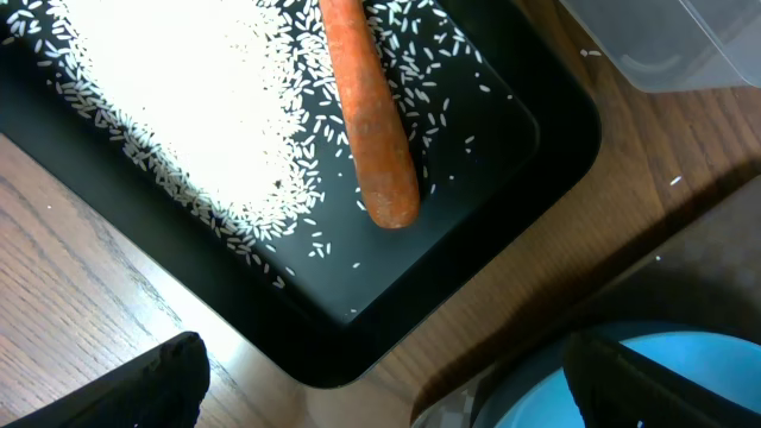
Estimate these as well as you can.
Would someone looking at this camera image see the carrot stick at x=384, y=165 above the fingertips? Yes
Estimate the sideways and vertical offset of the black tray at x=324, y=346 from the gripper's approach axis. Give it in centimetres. Left by 3.3cm, down by 8.9cm
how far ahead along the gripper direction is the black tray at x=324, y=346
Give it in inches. 3.6in
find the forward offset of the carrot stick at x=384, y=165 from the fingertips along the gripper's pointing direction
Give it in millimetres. 102mm
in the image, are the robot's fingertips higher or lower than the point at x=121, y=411 Higher
